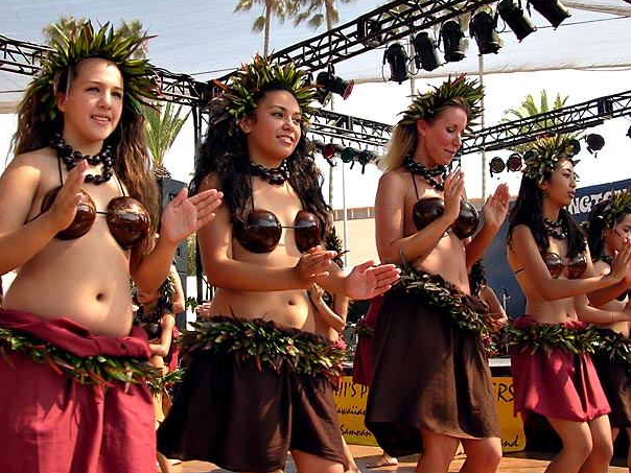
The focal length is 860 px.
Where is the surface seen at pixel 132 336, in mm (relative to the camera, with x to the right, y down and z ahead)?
(-560, 306, 2612)

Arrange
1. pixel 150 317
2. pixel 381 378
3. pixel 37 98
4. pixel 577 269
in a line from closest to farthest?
pixel 37 98
pixel 381 378
pixel 577 269
pixel 150 317

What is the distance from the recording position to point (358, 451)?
335 inches

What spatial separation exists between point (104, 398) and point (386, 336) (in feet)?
5.09

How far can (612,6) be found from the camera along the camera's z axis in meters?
11.7

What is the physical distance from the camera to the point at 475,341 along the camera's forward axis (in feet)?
12.1

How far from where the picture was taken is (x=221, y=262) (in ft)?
10.2

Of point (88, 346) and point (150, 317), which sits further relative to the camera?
point (150, 317)

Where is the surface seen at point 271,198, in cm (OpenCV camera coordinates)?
(-17, -15, 335)

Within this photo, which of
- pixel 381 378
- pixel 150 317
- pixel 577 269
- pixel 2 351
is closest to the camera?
pixel 2 351

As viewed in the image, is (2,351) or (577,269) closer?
(2,351)

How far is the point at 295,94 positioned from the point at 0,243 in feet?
4.92

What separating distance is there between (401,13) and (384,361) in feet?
24.9

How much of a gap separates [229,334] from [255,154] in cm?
81

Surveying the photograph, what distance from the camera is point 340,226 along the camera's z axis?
40979 mm

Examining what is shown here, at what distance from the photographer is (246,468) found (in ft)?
9.48

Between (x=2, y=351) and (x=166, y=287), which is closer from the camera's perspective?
(x=2, y=351)

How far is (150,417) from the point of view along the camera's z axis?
2.57m

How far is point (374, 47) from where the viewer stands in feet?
35.9

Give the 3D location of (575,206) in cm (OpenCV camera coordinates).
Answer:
(390, -45, 1301)

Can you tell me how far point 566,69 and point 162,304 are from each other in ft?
37.7

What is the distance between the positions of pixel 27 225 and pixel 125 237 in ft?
1.09

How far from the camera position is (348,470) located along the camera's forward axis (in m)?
6.37
